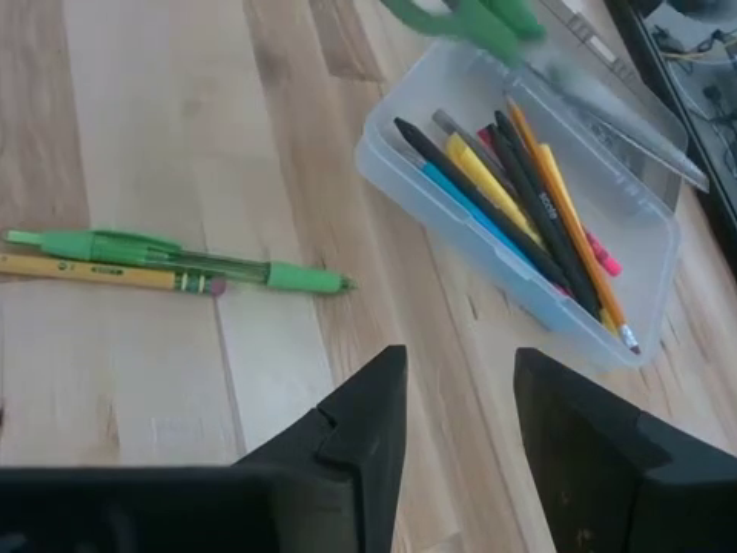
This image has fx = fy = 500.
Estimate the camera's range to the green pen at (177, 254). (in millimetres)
Somewhere near 222 mm.
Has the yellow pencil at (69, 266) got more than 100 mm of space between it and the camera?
Yep.
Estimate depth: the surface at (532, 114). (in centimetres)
Somewhere near 33.0 cm.
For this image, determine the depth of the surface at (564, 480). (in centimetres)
Around 7.7 cm.
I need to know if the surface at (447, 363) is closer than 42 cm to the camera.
Yep.
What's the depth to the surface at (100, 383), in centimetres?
About 19.7 cm from the camera.
